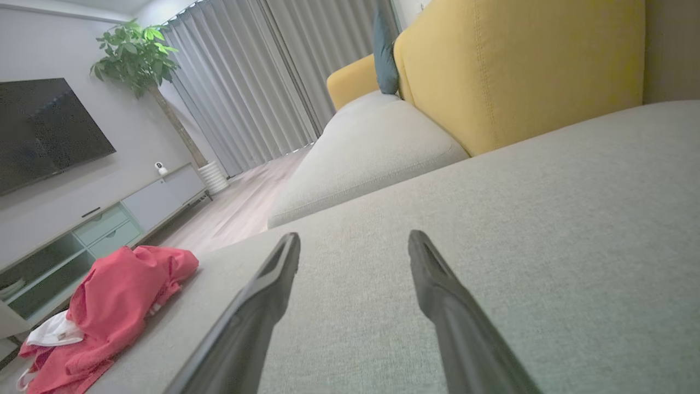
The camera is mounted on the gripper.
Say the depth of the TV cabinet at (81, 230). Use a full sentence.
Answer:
The estimated depth of the TV cabinet at (81, 230) from the camera is 184.4cm.
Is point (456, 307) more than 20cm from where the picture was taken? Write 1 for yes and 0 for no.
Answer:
0
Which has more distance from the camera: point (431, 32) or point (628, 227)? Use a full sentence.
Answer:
In terms of distance to the camera, between point (628, 227) and point (431, 32) the larger belongs to point (431, 32).
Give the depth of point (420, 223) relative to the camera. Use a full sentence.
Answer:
Relative to the camera, point (420, 223) sits at a depth of 31.5cm.
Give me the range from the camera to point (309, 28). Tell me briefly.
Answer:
From the lens, point (309, 28) is about 320.8cm away.
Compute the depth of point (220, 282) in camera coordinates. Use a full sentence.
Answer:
Seen from the camera, point (220, 282) lies at a depth of 40.5cm.
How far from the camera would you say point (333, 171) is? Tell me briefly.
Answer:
The photo places point (333, 171) at a depth of 74.9cm.
